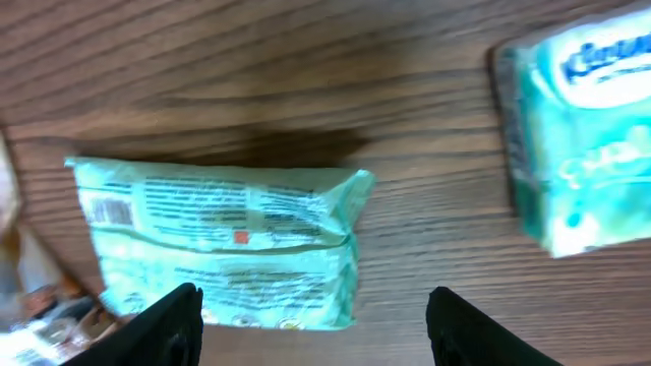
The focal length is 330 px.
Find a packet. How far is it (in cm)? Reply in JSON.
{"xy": [219, 239], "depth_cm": 12.8}
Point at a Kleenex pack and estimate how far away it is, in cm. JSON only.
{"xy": [585, 133], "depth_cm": 9.9}
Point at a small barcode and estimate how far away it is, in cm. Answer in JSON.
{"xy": [110, 212], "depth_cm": 13.4}
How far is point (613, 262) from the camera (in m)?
0.143
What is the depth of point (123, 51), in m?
0.128
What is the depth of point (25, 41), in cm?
13.1
